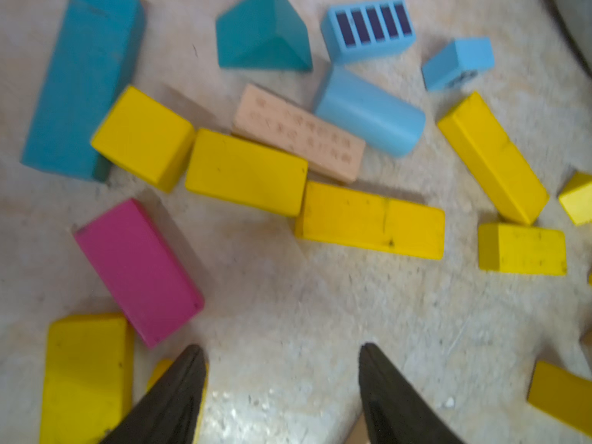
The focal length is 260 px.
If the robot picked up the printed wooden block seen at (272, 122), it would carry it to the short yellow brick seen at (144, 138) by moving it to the left in the frame.
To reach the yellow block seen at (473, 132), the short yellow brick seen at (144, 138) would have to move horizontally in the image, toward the right.
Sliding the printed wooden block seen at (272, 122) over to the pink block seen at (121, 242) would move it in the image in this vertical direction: down.
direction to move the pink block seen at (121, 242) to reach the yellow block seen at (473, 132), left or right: right
